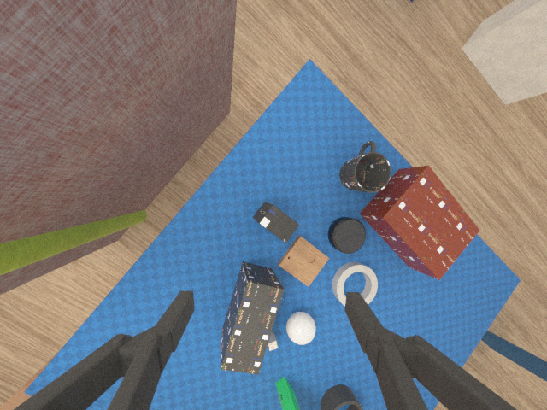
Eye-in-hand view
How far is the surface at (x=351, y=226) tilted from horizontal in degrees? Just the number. 0
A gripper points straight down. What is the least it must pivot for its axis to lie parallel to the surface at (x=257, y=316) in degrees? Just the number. 90
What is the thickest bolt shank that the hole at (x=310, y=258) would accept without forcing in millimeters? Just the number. 24
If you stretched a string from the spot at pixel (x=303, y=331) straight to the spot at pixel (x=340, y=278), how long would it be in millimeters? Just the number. 146
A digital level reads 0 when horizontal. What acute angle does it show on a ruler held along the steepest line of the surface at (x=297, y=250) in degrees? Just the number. 1
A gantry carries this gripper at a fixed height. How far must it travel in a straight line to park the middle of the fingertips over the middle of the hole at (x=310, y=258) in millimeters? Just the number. 188
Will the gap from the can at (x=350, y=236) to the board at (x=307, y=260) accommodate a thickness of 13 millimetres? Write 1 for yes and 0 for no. 1
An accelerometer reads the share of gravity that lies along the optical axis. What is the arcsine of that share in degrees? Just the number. 78
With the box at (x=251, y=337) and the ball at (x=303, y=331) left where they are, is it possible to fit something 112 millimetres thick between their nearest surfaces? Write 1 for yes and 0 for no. 0
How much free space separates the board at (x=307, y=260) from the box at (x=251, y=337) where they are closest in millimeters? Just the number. 17
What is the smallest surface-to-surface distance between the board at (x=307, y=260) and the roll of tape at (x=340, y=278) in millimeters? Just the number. 46
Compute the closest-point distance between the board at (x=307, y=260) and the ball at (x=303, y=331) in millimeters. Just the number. 57
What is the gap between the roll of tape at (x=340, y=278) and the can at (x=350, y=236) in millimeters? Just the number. 34
